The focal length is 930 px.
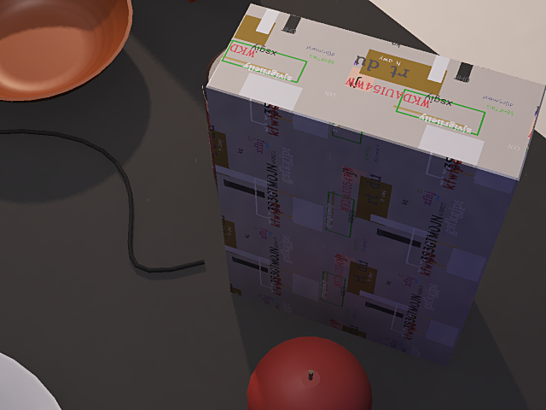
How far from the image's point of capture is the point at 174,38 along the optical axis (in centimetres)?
76.7

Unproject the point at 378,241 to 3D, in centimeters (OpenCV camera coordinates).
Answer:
(5.8, 2.0, 51.2)

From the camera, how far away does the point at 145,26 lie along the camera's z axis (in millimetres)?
775

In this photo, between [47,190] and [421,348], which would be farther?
[47,190]

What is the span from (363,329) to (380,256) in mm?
102

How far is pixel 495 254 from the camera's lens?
2.155 ft

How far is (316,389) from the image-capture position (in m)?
0.533

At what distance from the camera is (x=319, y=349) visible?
55.0cm

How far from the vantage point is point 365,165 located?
1.498ft

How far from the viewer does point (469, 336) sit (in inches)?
24.58

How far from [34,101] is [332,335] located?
11.14 inches

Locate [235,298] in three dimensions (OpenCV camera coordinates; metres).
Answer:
(-0.026, 0.065, 0.642)

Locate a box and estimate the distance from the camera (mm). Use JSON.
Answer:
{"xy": [363, 177], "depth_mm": 466}

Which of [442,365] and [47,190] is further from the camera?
[47,190]

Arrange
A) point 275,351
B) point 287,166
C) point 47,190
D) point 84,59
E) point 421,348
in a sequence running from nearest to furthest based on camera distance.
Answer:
1. point 287,166
2. point 275,351
3. point 421,348
4. point 47,190
5. point 84,59

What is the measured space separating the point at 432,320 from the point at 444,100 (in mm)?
171

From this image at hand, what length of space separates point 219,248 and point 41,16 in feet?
0.887

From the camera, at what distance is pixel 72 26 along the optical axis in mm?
771
